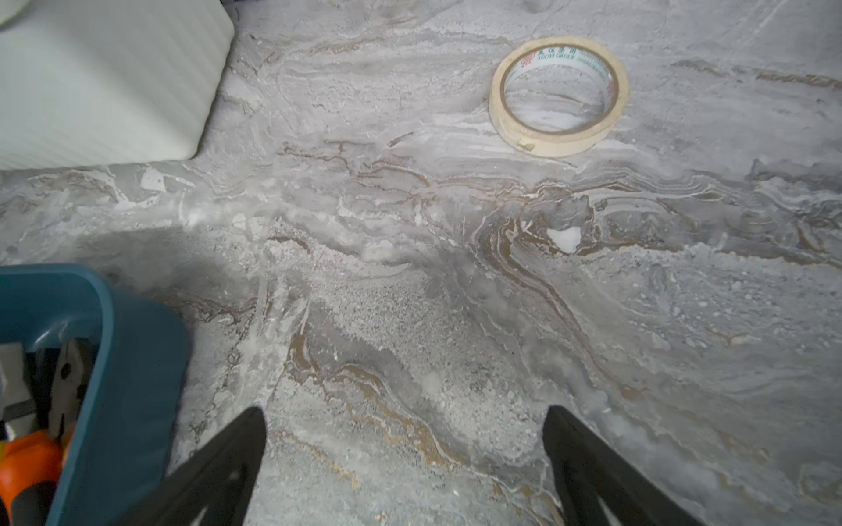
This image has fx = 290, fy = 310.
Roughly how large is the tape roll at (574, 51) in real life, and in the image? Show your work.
Actual size: about 9.9 cm
Edge pixels: (490, 96), (629, 96)
Size in pixels = 629 - 490 = 139 px
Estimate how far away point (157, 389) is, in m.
0.181
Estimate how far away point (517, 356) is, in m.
0.183
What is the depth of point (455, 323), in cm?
19.4
